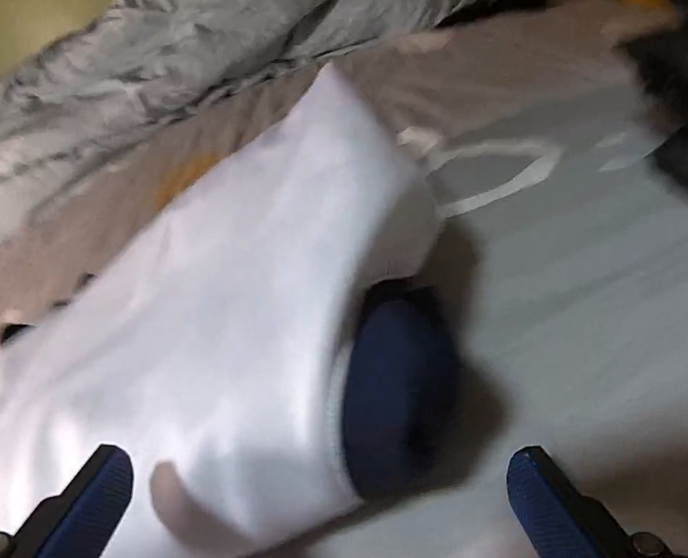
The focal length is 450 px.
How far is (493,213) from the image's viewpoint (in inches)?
8.12

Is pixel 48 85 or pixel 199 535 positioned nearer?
pixel 199 535

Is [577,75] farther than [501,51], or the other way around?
[501,51]

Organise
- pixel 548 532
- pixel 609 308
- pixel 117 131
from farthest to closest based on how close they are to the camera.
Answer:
1. pixel 117 131
2. pixel 609 308
3. pixel 548 532

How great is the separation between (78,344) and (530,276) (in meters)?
0.213

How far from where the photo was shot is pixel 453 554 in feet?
0.351

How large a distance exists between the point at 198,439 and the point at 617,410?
12.8 cm

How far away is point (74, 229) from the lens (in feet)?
1.593

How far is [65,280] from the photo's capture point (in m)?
0.382

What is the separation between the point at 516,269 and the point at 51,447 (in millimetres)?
209

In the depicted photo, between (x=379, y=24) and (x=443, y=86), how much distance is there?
23.7 cm

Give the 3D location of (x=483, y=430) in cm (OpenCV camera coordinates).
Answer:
(4.5, 4.8, 13.2)

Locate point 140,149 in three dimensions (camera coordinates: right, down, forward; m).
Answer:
(-0.289, -0.193, 0.578)

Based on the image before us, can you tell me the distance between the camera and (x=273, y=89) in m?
0.536

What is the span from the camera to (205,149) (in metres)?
0.469

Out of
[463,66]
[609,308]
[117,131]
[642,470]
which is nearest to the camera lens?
[642,470]

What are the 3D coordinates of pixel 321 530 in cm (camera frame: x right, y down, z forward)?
(-0.6, 8.1, 12.7)

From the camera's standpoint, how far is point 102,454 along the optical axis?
0.091m

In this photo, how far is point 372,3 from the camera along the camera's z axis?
50.0 centimetres

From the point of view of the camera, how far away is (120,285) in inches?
8.26

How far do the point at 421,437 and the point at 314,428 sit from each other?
0.029 metres

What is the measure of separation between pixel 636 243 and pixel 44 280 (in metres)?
0.526

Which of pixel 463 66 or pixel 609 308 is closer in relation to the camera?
pixel 609 308
